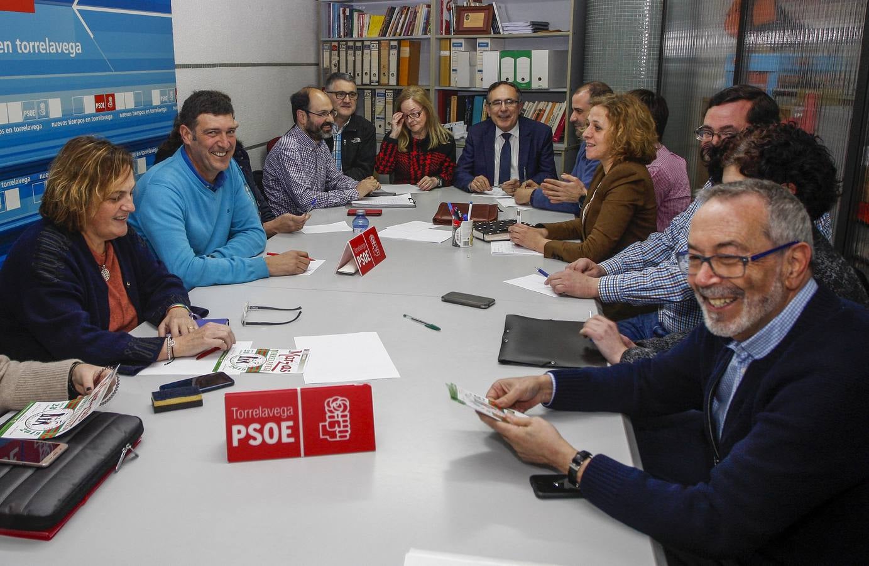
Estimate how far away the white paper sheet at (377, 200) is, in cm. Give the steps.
Edge pixels: (347, 206), (415, 204)
True size ≈ 39.0 cm
Size in pixels = √((415 - 347)² + (206 - 204)²) = 68 px
Focal length ≈ 690 px
Depth = focal length · true size / size in pixels = 690 · 39.0 / 68 = 395.7 cm
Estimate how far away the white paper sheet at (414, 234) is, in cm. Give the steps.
Edge pixels: (379, 232), (450, 237)
True size ≈ 33.0 cm
Size in pixels = √((450 - 379)² + (237 - 232)²) = 71 px
Depth = focal length · true size / size in pixels = 690 · 33.0 / 71 = 320.7 cm
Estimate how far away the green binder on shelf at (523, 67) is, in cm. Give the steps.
Edge pixels: (523, 50), (523, 88)
True size ≈ 29.2 cm
Size in pixels = 88 - 50 = 38 px
Depth = focal length · true size / size in pixels = 690 · 29.2 / 38 = 530.2 cm
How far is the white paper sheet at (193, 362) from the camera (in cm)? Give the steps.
Edge pixels: (137, 375), (251, 345)
True size ≈ 29.5 cm
Size in pixels = √((251 - 137)² + (375 - 345)²) = 118 px
Depth = focal length · true size / size in pixels = 690 · 29.5 / 118 = 172.5 cm
